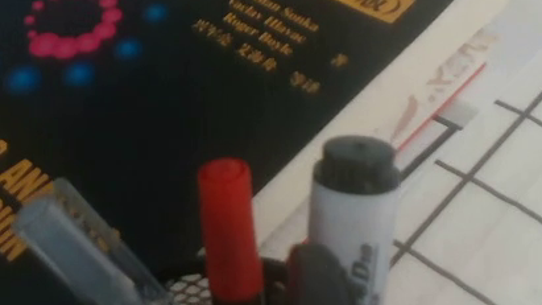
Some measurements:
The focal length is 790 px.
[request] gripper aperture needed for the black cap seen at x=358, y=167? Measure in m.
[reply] Approx. 0.013 metres
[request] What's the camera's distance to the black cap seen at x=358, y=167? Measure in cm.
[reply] Approx. 13.9 centimetres
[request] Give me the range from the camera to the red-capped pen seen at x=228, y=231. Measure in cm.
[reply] Approx. 13.7 centimetres
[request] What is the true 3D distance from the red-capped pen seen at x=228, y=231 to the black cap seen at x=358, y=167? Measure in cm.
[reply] Approx. 2.5 centimetres
